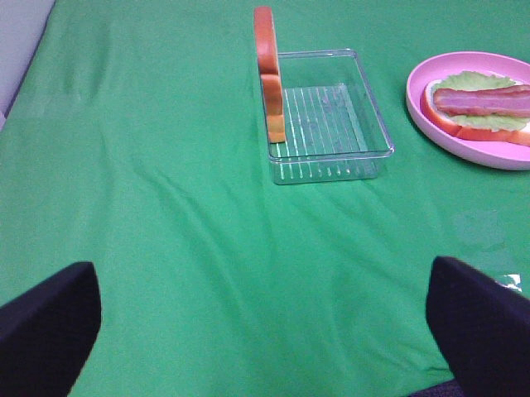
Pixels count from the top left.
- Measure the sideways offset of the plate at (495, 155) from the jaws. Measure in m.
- 0.255 m right
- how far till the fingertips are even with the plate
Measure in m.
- ~0.320 m
